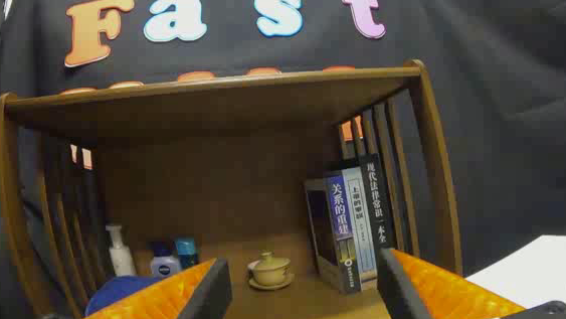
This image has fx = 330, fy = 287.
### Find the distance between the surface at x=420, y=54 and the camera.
Depth: 137.1 centimeters.

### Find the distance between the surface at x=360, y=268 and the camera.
Depth: 53.2 centimeters.

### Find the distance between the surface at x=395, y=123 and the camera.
Depth: 51.2 centimeters.

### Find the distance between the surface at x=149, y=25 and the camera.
Depth: 108.6 centimeters.

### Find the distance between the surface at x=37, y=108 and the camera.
Depth: 31.9 centimeters.

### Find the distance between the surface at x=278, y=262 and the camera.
Depth: 62.2 centimeters.

